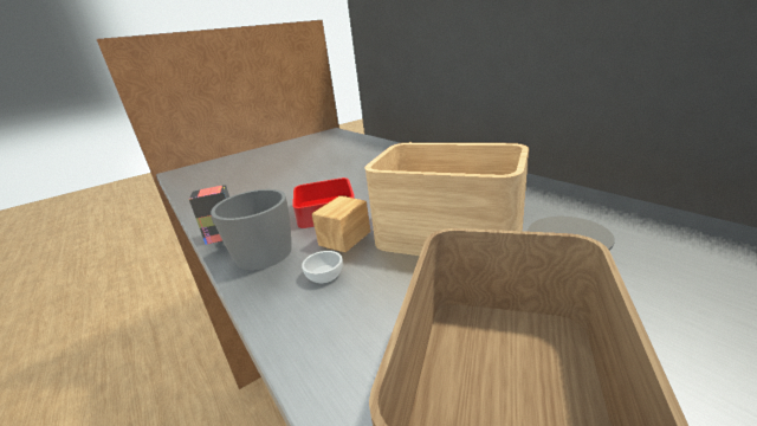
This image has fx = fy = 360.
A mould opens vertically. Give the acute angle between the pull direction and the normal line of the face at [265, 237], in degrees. 84 deg.
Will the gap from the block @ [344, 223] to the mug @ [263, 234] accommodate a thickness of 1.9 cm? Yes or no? Yes.
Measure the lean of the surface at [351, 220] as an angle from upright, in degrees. 1 deg.
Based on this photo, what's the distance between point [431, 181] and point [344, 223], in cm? 13.9 cm.
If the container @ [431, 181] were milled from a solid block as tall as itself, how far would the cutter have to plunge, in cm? 10.9 cm.
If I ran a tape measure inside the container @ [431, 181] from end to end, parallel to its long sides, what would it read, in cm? 18.1 cm.
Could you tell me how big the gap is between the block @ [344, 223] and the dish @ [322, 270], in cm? 2.8 cm.
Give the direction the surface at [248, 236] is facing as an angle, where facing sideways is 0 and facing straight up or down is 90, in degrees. 5 deg.
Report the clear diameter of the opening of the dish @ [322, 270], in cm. 4.6 cm.
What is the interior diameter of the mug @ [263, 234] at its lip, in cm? 9.0 cm.
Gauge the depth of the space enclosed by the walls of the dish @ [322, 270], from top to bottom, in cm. 1.7 cm.
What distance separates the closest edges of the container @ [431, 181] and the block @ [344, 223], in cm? 1.9 cm.
